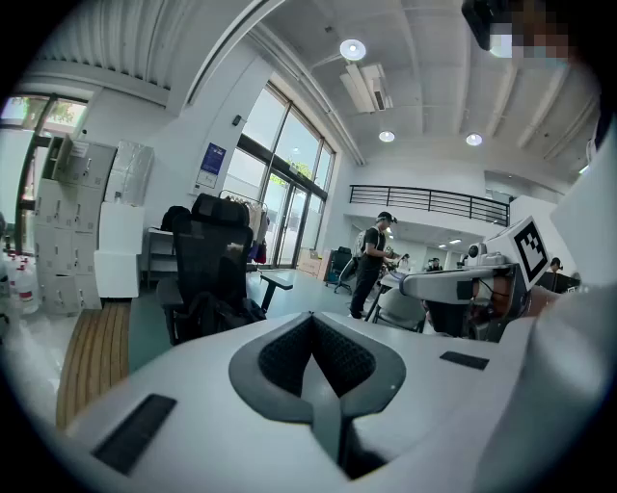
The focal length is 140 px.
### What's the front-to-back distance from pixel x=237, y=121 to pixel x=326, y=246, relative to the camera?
Around 3.31m

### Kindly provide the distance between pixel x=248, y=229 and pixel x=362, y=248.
Around 1.49m

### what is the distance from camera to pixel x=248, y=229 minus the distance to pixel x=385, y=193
Around -4.14m

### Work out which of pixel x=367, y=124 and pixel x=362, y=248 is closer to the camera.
Pixel x=362, y=248

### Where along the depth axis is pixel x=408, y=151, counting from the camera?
Around 4.56m

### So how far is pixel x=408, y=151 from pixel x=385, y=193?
Around 2.02m

